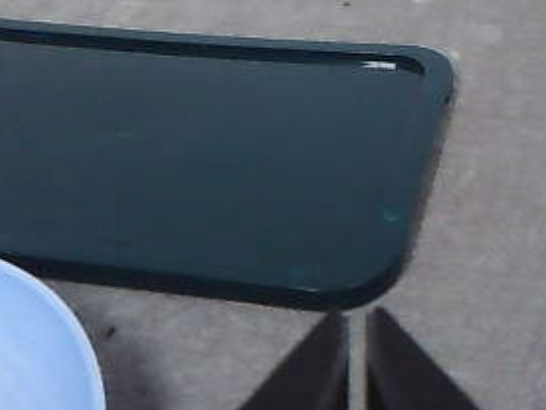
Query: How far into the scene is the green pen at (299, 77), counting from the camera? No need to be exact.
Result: I don't see a green pen.
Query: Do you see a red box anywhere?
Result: No.
